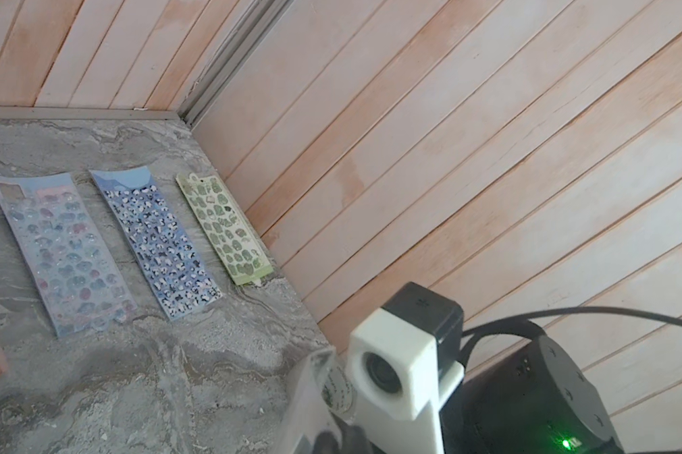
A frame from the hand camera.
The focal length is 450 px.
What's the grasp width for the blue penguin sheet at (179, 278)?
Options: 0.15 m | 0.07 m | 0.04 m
0.07 m
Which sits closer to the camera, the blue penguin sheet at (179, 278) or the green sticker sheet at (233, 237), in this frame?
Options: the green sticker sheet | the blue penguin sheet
the blue penguin sheet
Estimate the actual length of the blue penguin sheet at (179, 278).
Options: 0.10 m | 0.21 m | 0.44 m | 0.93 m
0.21 m
